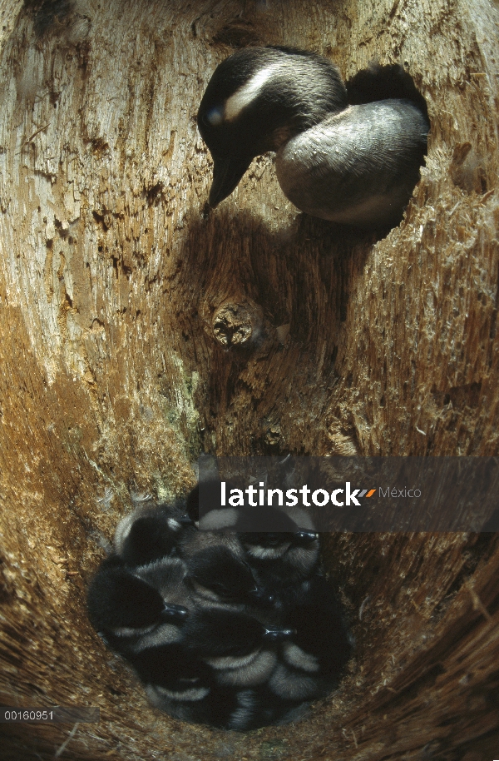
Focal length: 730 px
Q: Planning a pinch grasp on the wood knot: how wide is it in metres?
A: 0.028 m
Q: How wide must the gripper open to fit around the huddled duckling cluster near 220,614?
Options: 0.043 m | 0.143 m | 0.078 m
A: 0.143 m
